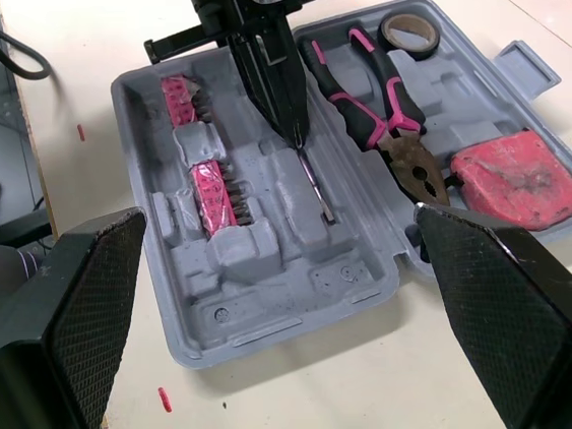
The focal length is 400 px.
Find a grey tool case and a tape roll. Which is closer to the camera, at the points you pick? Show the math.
Grey tool case: pixel (257, 286), depth ≈ 21.3 cm
Tape roll: pixel (405, 32), depth ≈ 30.0 cm
Compare the depths: 21.3 < 30.0
Closer: grey tool case
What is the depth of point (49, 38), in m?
0.34
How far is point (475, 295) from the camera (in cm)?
7.7
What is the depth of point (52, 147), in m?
0.29
